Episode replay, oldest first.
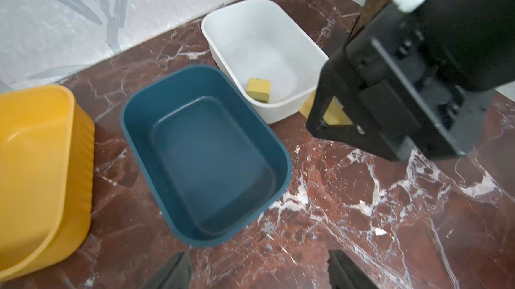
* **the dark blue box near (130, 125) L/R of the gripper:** Left
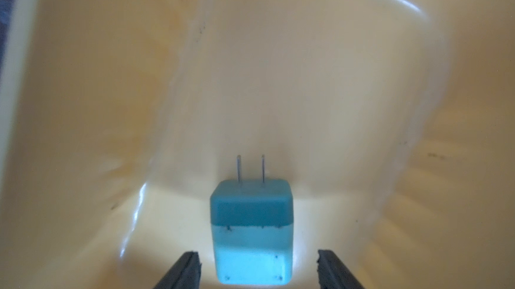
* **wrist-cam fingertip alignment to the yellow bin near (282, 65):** 1 cm right / 8 cm up
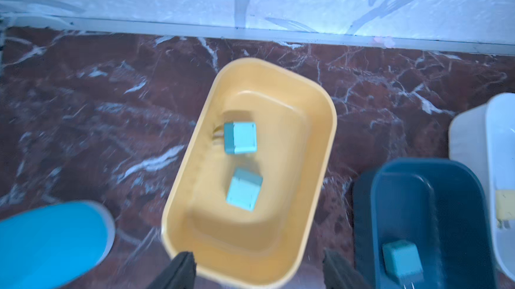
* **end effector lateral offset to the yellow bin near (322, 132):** 9 cm right
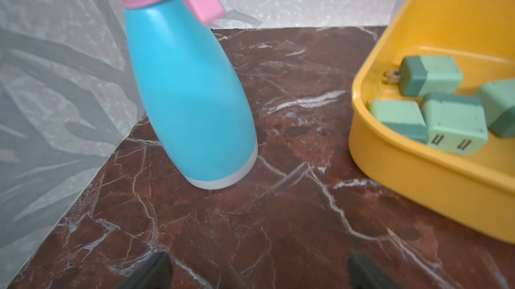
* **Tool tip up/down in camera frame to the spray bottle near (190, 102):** Up
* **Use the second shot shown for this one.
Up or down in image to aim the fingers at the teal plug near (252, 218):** Up
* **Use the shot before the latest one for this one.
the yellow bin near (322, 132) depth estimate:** 27 cm
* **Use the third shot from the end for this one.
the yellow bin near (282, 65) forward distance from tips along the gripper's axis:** 5 cm
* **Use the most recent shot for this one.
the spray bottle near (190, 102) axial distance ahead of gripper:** 6 cm
